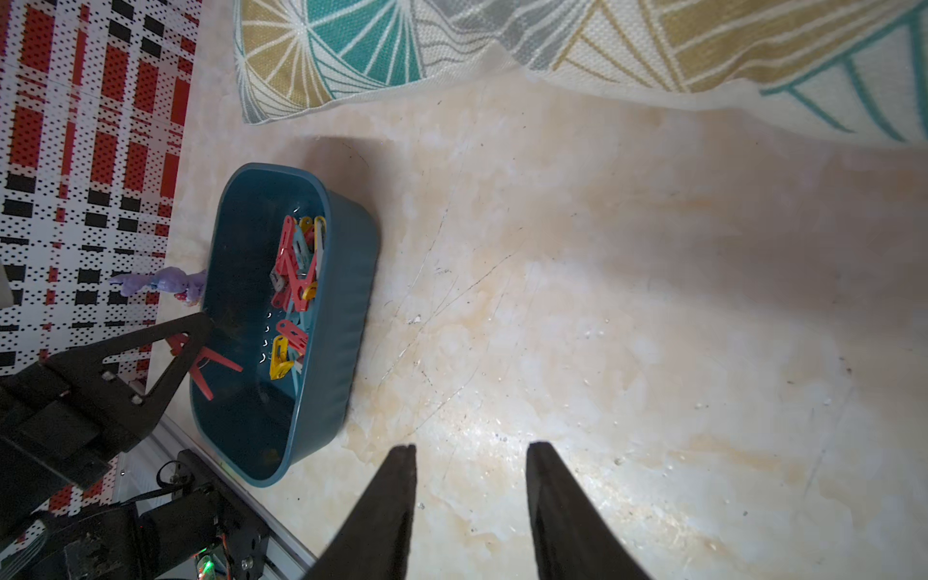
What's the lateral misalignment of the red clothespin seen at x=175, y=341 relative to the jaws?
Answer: left 0.22 m
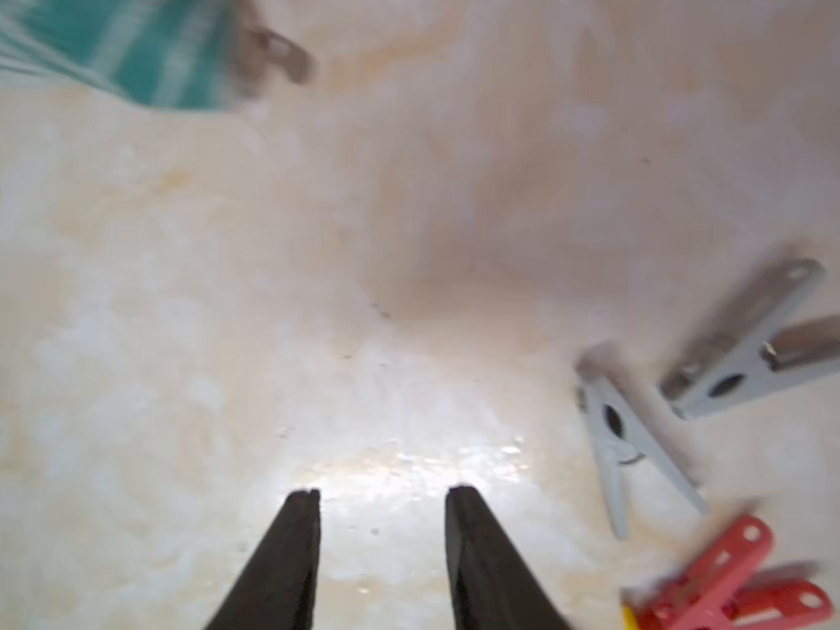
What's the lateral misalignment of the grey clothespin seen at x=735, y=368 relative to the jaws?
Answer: right 0.11 m
